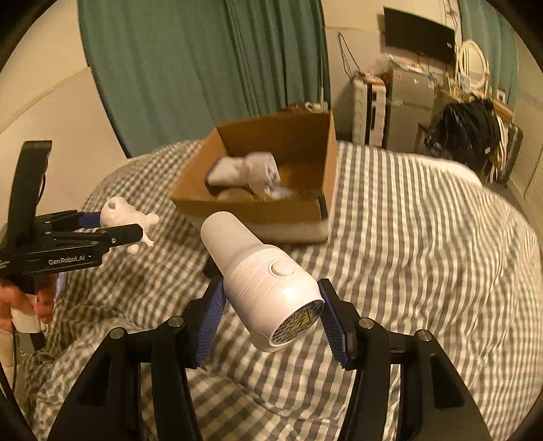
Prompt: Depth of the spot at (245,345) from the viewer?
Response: Approximately 18.9 centimeters

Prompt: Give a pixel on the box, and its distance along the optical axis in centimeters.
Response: (305,142), 30.0 centimeters

